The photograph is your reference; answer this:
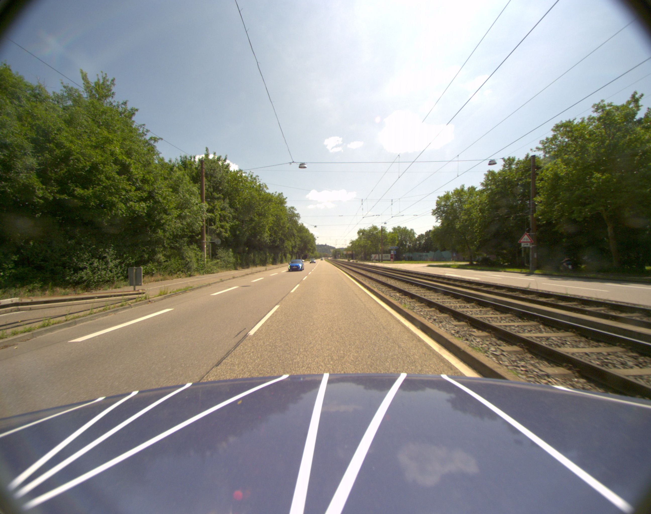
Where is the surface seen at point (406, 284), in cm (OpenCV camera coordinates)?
(442, 138, 1264)

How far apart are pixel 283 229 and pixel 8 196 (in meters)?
40.2

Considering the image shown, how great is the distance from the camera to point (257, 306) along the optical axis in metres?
8.25

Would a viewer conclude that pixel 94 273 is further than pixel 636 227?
No

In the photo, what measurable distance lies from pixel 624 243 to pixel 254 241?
140 ft

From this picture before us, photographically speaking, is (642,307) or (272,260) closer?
(642,307)

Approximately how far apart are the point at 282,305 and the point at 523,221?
34.2 metres

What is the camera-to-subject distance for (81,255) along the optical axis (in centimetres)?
1016

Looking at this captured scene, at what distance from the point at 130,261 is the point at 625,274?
36.7 metres

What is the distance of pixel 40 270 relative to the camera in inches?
392

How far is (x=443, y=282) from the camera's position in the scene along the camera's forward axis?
1392 centimetres

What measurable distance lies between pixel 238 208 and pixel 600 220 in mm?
42598

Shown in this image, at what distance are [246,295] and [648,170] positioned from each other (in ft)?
87.7

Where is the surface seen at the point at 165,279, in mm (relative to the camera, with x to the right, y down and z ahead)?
(-11533, 1420, 16369)

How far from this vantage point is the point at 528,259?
30.4 meters

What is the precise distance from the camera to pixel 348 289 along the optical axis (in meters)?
11.4

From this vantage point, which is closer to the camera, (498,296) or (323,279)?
(498,296)

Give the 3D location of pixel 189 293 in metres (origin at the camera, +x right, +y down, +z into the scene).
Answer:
(-7.40, 1.82, 12.34)

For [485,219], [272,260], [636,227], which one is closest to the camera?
[636,227]

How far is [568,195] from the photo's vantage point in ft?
60.8

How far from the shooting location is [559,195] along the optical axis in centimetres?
2108

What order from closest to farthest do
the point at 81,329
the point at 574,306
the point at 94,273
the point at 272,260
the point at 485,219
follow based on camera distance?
the point at 81,329 < the point at 574,306 < the point at 94,273 < the point at 485,219 < the point at 272,260

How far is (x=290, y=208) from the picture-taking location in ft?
193
